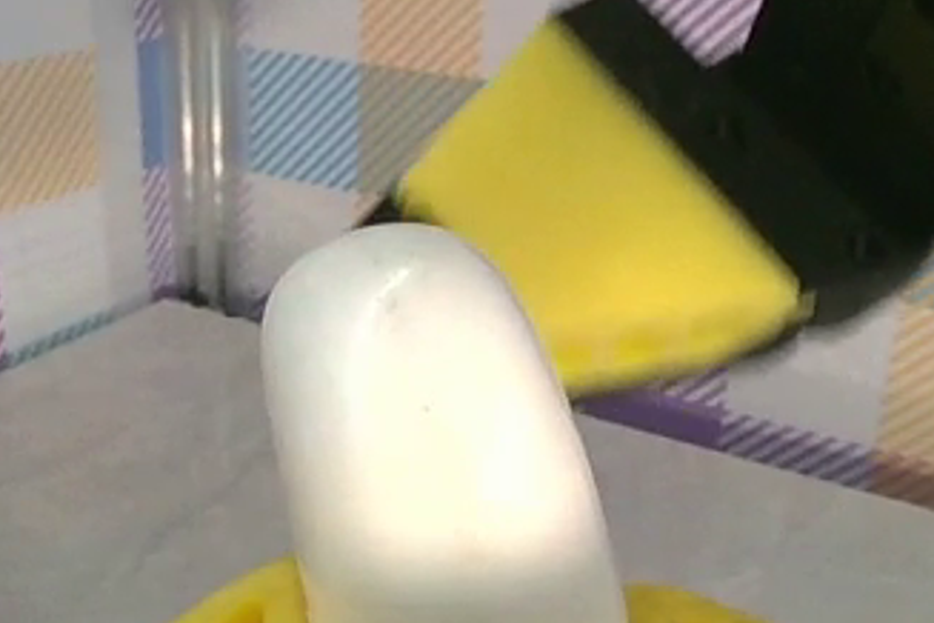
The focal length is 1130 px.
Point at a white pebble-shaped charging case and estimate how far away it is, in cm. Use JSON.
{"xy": [438, 541], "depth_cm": 6.4}
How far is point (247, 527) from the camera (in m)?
0.51
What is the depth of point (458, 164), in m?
0.16
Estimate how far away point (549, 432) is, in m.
0.07
